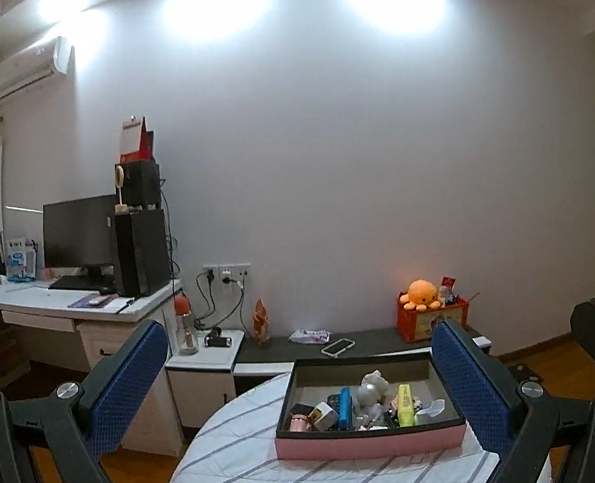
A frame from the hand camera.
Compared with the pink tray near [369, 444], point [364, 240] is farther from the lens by 1151mm.
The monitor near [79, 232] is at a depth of 1352mm.
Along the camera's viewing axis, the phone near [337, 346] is 1407mm out.
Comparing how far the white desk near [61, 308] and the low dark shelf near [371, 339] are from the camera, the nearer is the white desk.
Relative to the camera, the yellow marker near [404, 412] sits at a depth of 423mm.
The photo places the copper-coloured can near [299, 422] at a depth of 427mm.
